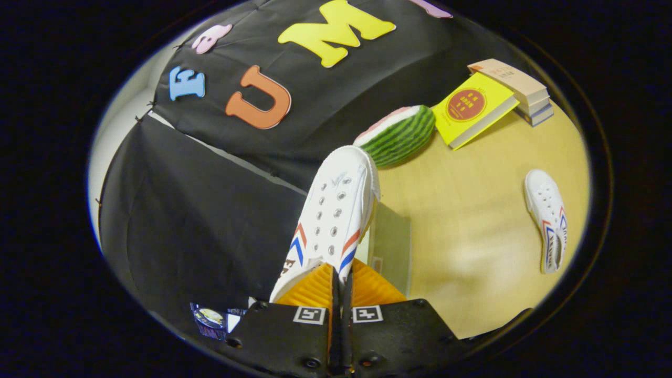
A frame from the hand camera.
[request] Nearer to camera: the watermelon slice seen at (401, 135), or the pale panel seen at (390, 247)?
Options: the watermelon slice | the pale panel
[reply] the pale panel
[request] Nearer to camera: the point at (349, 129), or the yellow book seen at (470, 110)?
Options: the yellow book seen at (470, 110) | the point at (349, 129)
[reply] the yellow book seen at (470, 110)
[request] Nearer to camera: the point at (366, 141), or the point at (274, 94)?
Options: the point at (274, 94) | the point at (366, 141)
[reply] the point at (366, 141)
